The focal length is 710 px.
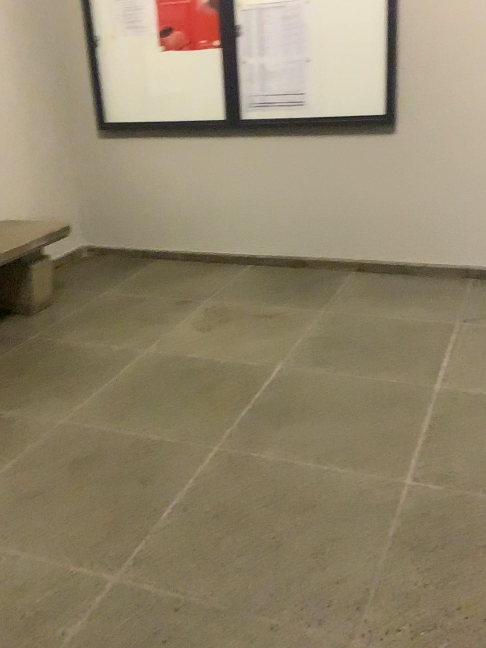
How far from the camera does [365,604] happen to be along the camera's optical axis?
72.8 inches

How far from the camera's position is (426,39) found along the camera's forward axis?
147 inches

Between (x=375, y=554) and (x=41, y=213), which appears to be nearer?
(x=375, y=554)

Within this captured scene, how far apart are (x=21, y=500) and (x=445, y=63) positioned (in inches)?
118

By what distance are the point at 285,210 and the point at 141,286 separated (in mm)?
1006

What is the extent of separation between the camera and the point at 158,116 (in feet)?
14.7

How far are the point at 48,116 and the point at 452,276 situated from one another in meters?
2.76

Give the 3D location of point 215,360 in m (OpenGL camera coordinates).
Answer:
(-0.13, -0.17, -3.26)

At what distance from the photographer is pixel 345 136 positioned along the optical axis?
4.09 metres

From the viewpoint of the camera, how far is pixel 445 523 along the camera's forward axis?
2126 mm

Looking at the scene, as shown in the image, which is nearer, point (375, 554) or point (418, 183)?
point (375, 554)

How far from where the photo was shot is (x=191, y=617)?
184 centimetres

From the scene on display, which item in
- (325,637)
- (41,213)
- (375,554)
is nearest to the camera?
(325,637)

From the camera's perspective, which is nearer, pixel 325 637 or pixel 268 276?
pixel 325 637

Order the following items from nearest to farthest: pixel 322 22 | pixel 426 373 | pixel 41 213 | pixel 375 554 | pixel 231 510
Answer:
pixel 375 554, pixel 231 510, pixel 426 373, pixel 322 22, pixel 41 213

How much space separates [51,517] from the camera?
7.40 ft

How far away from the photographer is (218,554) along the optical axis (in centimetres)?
206

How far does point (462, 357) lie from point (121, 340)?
5.33 feet

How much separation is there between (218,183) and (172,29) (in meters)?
0.97

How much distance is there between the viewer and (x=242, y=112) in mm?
4257

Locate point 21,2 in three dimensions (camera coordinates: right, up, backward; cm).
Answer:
(-135, 196, -423)

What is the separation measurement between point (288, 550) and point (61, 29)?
3.77 metres

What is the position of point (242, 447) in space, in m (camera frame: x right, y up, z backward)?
(0.00, -0.44, -2.57)
